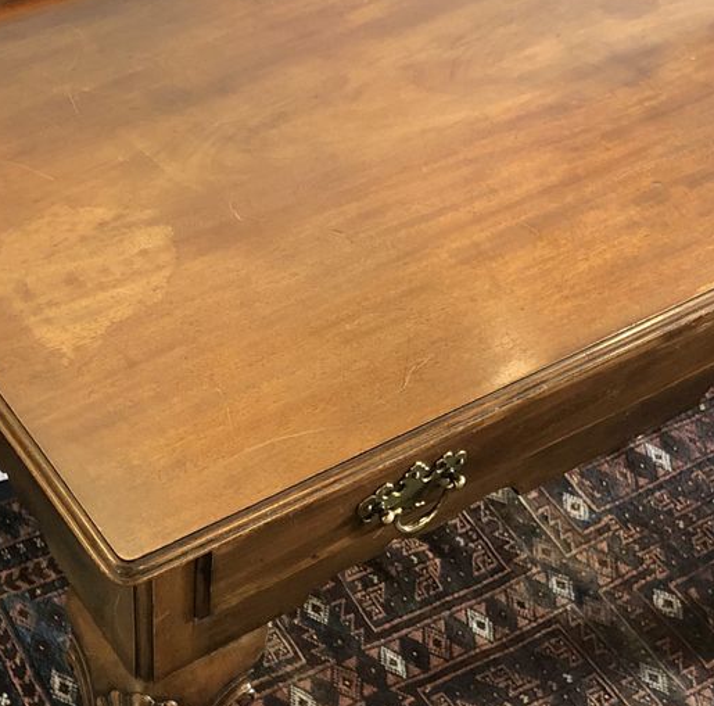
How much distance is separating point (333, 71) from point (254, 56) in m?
0.06

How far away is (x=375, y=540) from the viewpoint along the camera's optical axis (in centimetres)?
98

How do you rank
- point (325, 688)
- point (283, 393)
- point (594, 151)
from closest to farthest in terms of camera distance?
point (283, 393) < point (594, 151) < point (325, 688)

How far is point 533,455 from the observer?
1.05m

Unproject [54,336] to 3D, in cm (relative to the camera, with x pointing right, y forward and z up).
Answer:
(-20, 92, 1)

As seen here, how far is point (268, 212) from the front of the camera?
1.02 metres

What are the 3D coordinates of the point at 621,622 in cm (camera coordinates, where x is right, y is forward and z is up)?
(31, 161, -31)

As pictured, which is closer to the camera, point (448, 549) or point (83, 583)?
point (83, 583)

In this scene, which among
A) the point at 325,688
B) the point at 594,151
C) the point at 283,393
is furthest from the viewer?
the point at 325,688

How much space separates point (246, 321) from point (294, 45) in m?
0.30

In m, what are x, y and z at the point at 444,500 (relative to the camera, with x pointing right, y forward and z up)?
(0.06, 1.00, -0.10)

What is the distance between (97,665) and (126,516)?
0.18 meters

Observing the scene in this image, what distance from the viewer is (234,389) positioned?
91cm

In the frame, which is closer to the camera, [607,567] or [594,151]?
[594,151]

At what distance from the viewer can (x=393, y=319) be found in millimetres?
959

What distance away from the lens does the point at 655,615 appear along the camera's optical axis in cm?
162

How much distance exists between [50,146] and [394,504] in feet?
1.20

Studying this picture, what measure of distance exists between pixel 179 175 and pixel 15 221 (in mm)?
123

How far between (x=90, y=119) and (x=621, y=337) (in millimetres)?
425

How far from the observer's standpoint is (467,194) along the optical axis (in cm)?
105

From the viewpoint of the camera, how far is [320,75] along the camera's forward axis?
3.69ft

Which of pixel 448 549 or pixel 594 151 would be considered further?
pixel 448 549

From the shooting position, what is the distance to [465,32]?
1.17 m
